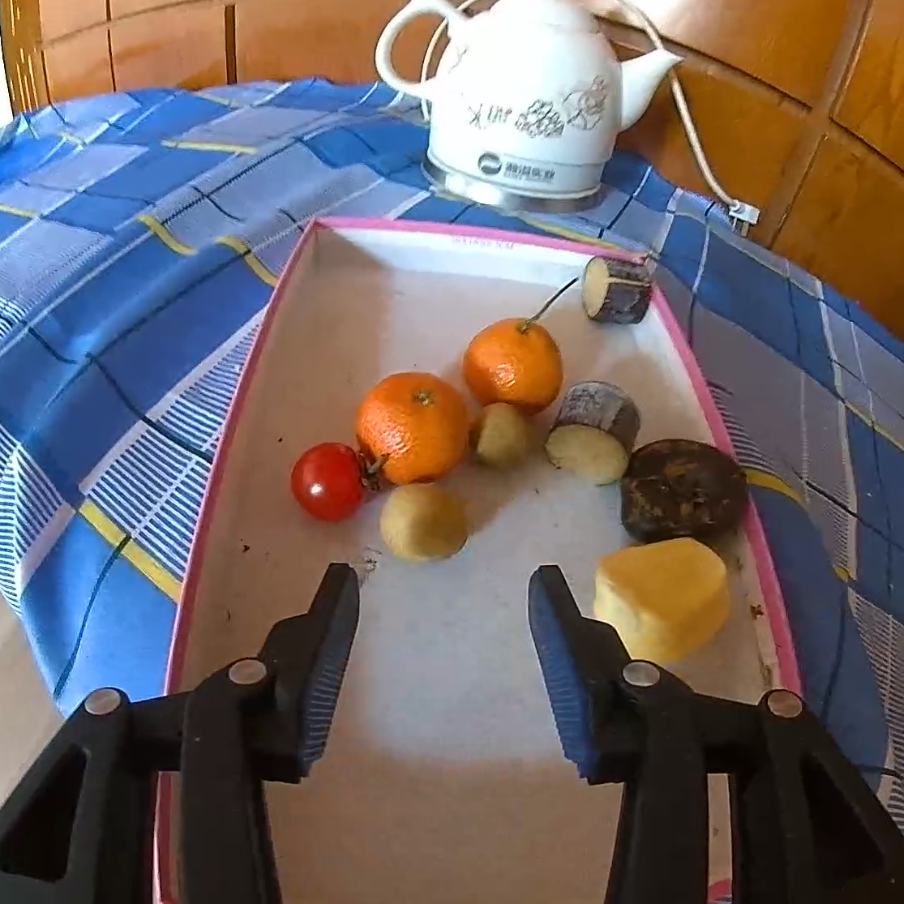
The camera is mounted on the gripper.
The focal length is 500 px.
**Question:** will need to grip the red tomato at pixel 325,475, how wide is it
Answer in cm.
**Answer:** 2.3 centimeters

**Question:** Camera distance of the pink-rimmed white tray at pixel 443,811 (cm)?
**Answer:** 11.5 centimeters

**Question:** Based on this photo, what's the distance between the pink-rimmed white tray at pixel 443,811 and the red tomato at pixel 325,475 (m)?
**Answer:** 0.110 meters

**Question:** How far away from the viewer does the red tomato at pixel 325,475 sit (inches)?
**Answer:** 6.1 inches

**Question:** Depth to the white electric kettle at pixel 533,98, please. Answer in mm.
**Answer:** 270 millimeters

